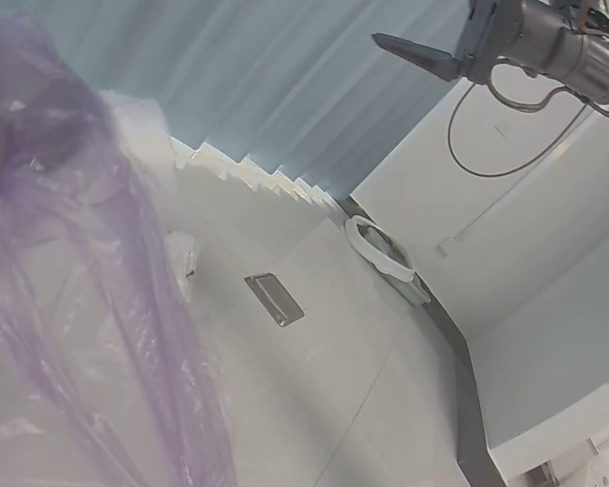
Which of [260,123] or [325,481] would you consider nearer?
[325,481]

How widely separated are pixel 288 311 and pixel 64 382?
0.489m

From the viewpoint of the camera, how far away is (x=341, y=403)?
0.576m

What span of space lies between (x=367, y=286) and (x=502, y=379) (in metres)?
0.597

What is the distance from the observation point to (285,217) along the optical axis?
45.03 inches

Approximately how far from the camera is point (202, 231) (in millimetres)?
669

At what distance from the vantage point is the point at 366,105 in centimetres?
138.6

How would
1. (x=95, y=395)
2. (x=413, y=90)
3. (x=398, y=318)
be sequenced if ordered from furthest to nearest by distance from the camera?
(x=413, y=90), (x=398, y=318), (x=95, y=395)

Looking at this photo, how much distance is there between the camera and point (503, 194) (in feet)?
5.990

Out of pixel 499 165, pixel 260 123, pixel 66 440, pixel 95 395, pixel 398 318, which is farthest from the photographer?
pixel 499 165

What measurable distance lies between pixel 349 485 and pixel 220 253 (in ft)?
1.531

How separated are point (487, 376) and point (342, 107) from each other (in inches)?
44.67

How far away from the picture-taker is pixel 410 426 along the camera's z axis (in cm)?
72.7

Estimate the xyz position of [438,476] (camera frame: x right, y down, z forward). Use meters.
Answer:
(0.338, 0.493, 0.665)

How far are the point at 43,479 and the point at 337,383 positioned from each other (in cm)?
53.7

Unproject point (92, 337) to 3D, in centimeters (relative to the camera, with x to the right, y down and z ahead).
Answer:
(-20.1, 8.3, 27.8)

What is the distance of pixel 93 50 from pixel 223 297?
495mm

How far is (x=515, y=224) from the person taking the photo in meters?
1.796

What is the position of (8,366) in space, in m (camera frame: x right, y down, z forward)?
(-0.228, 0.085, 0.190)

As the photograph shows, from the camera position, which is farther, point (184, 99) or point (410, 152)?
point (410, 152)

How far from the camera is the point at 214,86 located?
82.8 cm

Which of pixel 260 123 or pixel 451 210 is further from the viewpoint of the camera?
pixel 451 210

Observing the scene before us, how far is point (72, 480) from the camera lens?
16.4cm
